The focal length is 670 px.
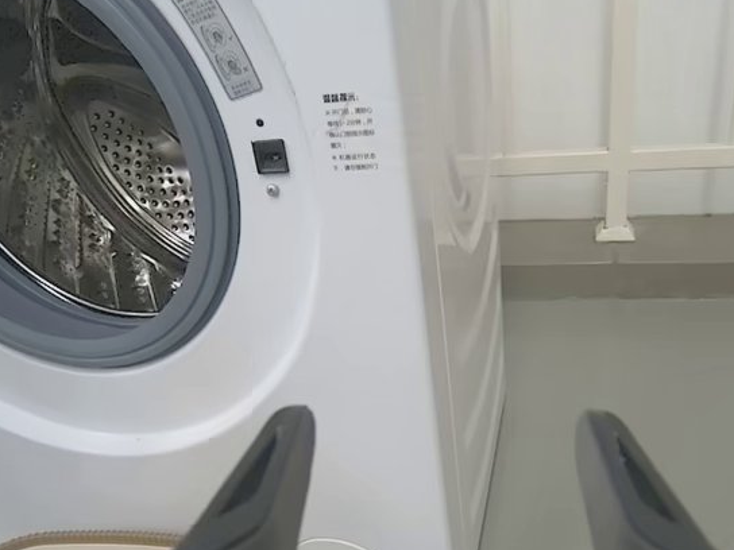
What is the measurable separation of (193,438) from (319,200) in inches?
9.61

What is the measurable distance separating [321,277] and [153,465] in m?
0.25

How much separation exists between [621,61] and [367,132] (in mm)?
829

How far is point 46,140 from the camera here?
0.66 metres

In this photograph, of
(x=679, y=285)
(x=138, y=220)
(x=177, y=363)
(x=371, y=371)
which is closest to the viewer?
(x=371, y=371)

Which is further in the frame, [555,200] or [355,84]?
[555,200]

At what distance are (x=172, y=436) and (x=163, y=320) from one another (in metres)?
0.11

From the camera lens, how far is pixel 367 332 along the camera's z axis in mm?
453

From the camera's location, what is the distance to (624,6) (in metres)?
1.03

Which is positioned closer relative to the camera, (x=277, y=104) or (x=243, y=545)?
(x=243, y=545)

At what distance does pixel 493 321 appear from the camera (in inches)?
30.07

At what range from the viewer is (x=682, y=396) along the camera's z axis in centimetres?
85.4

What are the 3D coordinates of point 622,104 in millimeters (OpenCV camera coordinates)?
(418, -280, 1096)

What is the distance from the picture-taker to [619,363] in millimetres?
952

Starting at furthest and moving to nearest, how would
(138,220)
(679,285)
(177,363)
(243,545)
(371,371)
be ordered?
(679,285), (138,220), (177,363), (371,371), (243,545)

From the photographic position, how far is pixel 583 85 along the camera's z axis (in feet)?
3.72

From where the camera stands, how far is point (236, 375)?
20.51 inches

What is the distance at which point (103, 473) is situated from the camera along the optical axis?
1.939ft

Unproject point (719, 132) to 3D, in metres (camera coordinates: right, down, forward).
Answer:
(0.598, -0.243, 1.118)

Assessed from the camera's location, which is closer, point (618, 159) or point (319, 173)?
point (319, 173)

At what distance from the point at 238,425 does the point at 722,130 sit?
987 millimetres

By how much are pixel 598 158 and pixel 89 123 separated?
79.6cm

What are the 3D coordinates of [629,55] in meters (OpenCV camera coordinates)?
(0.416, -0.349, 1.064)
